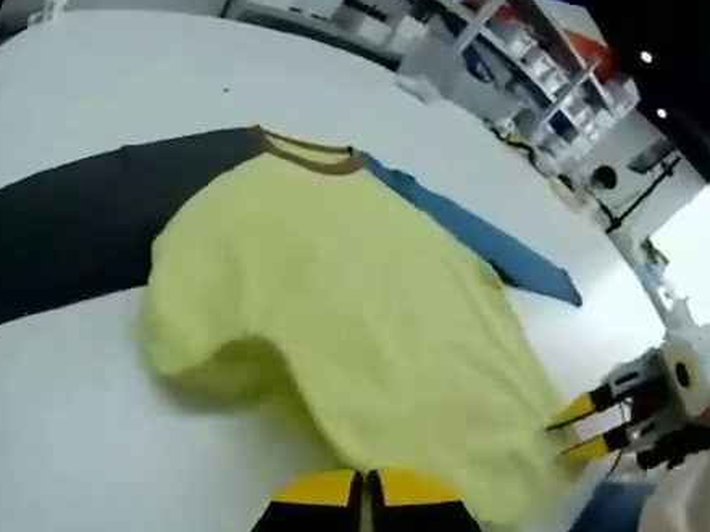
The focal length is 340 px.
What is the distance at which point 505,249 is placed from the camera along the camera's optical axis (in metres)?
0.459

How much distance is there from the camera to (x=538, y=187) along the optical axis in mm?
990

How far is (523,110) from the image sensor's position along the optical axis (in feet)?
10.529

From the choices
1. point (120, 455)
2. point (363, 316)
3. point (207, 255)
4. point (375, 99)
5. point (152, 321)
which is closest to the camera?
point (120, 455)

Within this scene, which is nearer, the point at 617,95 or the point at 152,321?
the point at 152,321

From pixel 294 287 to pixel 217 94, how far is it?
1.008 feet

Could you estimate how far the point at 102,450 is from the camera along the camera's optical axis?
0.358 ft

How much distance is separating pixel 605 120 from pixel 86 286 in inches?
212.37

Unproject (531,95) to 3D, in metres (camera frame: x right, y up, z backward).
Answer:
(1.982, 2.054, -3.249)

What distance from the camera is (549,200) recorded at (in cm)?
97.0

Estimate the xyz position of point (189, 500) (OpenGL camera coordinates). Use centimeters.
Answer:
(-7.8, -10.3, -11.5)

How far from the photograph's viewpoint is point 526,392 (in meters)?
0.278

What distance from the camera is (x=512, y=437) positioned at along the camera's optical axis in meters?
0.231

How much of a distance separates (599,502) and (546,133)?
4.238m

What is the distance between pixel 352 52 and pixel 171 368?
2792 millimetres

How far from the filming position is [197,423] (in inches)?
5.64

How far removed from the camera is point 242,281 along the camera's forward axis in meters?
0.209

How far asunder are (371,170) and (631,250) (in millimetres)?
3319

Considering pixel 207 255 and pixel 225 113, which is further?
pixel 225 113

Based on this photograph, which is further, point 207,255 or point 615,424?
point 615,424

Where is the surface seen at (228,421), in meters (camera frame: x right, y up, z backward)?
(-0.065, -0.076, -0.151)

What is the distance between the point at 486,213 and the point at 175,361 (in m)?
0.494

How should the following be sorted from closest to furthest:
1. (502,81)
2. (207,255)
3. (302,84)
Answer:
(207,255) < (302,84) < (502,81)
